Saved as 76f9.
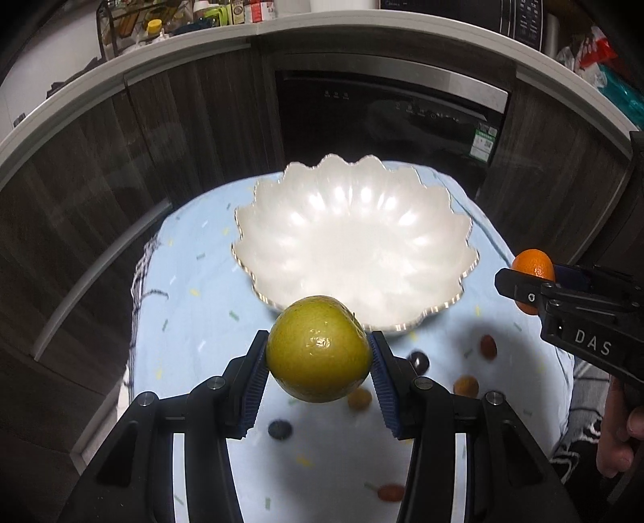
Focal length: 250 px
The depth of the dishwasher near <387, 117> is 47.1cm.
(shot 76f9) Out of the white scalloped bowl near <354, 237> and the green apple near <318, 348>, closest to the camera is the green apple.
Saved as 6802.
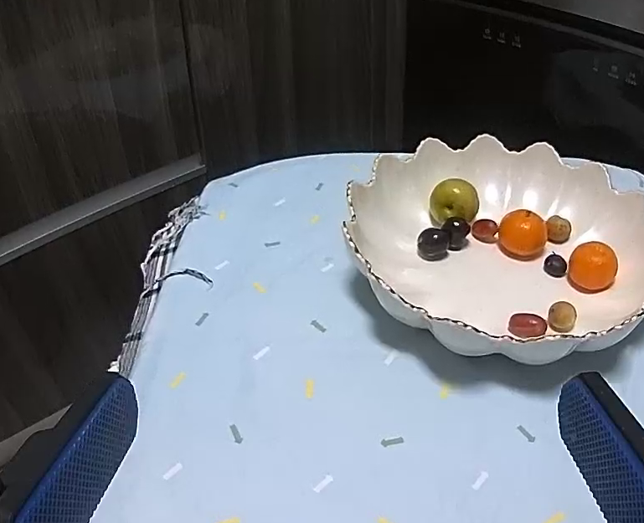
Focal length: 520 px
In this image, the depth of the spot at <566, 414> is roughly 10.5cm.
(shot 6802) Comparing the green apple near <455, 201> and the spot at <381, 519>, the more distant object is the green apple near <455, 201>.
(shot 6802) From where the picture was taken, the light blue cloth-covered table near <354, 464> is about 30.6cm away.
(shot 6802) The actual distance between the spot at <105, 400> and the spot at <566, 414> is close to 10.1cm.
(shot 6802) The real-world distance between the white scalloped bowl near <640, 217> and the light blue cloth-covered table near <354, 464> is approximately 33.0cm.
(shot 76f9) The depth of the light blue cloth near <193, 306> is 27.7cm.
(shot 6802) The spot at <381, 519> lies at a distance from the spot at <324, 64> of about 72.6cm.
